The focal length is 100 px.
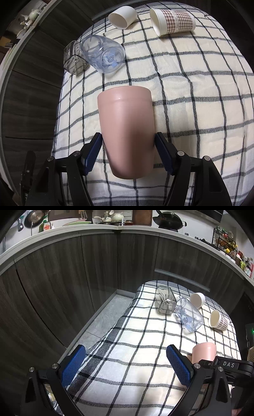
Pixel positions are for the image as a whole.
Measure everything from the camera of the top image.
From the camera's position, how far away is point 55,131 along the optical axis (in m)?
0.242

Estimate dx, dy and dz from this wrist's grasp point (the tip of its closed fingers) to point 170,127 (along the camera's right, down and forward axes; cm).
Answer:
(6.4, -0.8, 1.0)

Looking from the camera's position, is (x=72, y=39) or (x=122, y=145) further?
(x=72, y=39)

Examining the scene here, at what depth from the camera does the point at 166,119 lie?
14.4cm

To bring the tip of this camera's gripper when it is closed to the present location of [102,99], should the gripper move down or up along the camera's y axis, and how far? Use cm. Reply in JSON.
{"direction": "up", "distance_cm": 4.6}

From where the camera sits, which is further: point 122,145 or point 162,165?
point 162,165

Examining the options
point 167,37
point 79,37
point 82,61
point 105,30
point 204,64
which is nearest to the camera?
point 204,64

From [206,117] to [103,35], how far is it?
0.349 metres

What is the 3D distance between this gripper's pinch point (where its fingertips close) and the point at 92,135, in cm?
9.7

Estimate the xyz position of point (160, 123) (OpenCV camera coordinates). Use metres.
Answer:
(0.049, 0.023, 0.147)

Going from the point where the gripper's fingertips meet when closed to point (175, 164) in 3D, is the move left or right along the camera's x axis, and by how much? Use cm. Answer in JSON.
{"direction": "right", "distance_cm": 3.6}

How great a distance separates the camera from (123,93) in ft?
0.318

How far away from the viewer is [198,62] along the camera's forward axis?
5.33 inches

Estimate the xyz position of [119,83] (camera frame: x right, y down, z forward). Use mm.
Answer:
(-19, -51, 189)

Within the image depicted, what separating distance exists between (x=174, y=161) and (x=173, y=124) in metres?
0.083

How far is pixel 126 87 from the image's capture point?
0.098m

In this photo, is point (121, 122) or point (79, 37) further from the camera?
point (79, 37)

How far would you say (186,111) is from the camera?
13.4 cm

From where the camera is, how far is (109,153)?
0.343 ft

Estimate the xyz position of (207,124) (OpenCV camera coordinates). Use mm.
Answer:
(126, 25, 117)

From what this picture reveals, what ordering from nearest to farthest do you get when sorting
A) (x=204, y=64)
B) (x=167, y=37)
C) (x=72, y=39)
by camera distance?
1. (x=204, y=64)
2. (x=167, y=37)
3. (x=72, y=39)

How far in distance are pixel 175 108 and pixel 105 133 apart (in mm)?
110

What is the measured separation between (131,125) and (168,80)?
10.8 cm

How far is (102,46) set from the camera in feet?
0.474

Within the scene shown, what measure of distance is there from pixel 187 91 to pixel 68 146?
29.6 centimetres

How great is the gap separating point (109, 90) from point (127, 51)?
0.151m

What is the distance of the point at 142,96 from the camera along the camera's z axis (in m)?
0.103
